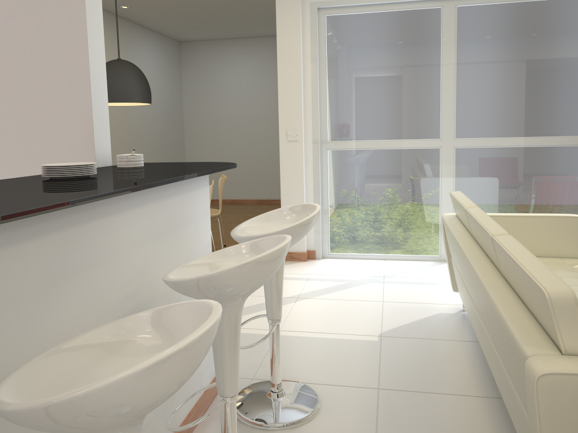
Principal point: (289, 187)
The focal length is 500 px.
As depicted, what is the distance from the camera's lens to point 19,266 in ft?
4.12

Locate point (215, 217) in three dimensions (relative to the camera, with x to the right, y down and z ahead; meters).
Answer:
(-0.84, 0.35, 5.73)

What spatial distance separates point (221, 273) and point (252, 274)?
0.10m

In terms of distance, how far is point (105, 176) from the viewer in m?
2.06

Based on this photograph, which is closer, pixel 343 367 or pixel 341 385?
pixel 341 385

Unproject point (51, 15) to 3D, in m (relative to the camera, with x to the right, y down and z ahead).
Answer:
(-1.25, -0.90, 2.62)

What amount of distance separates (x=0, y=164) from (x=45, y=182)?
1.21 metres

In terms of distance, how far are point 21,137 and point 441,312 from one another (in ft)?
10.0

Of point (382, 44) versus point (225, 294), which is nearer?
point (225, 294)

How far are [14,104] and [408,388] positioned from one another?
8.61ft

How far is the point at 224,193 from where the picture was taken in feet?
32.5

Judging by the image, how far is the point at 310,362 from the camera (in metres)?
2.99

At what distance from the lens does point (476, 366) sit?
289cm

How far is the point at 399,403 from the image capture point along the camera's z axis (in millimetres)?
2515

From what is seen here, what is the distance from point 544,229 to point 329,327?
66.3 inches

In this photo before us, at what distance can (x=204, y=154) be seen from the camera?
32.5 feet

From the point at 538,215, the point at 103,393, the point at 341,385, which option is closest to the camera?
the point at 103,393

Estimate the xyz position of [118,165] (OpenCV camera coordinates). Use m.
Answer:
(-0.91, -0.12, 2.67)

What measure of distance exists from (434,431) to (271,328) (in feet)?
2.88

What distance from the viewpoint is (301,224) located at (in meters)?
2.25

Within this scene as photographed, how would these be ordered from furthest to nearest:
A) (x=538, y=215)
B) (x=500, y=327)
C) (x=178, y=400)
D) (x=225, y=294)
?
(x=538, y=215) → (x=178, y=400) → (x=500, y=327) → (x=225, y=294)

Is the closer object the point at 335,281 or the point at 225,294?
the point at 225,294

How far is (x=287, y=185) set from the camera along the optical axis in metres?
5.31
